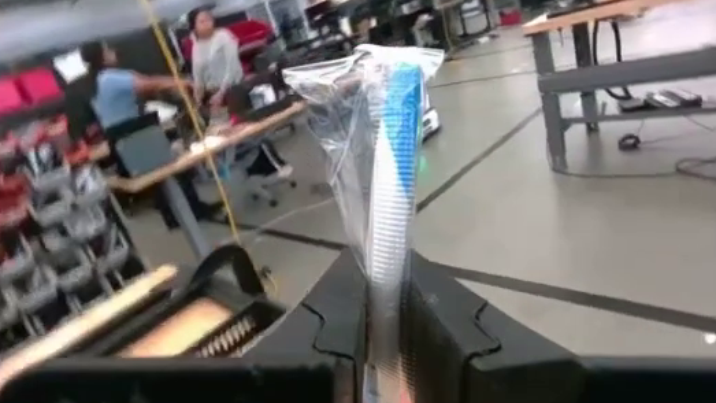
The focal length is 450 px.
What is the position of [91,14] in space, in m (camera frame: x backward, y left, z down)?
(-4.193, 2.675, -1.872)

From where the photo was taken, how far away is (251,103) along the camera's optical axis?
2730mm

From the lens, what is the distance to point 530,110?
3.661 meters

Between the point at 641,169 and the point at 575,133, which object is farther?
the point at 575,133

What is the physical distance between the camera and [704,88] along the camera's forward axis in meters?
2.338

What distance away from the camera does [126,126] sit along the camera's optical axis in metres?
1.912

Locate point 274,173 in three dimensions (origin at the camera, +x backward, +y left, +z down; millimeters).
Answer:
(-3637, 698, -235)

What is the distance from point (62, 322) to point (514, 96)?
3.862 m

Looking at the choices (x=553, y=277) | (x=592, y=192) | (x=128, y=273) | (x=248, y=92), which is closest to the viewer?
(x=553, y=277)

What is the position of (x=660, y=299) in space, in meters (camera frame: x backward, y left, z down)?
(-1.512, -0.992, 0.321)

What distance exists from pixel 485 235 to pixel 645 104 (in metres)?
1.161

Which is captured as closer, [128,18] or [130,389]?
[130,389]

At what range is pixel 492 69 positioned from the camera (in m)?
5.195

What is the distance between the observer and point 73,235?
1856 mm

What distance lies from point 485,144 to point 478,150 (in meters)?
0.090

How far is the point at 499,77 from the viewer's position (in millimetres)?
4972

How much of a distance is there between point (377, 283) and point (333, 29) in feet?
14.458

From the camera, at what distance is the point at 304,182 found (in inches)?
144.23

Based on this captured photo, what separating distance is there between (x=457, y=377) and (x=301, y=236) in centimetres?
272.3

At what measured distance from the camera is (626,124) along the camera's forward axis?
9.344ft

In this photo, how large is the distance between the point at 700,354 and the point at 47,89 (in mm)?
2489

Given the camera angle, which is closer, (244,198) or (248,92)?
(248,92)

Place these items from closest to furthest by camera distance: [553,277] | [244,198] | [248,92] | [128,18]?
[553,277]
[248,92]
[244,198]
[128,18]
